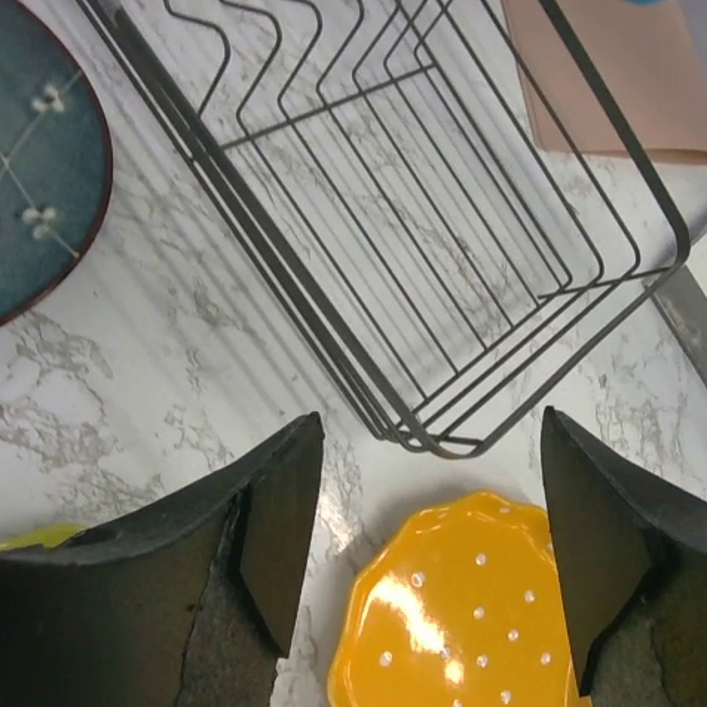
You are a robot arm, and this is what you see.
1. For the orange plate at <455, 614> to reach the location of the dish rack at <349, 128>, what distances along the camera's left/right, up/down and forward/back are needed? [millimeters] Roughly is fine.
72 mm left; 319 mm up; 48 mm forward
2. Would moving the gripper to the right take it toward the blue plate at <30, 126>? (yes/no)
No
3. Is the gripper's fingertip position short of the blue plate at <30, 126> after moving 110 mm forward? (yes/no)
Yes
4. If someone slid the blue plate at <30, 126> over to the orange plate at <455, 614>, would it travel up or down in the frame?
Down
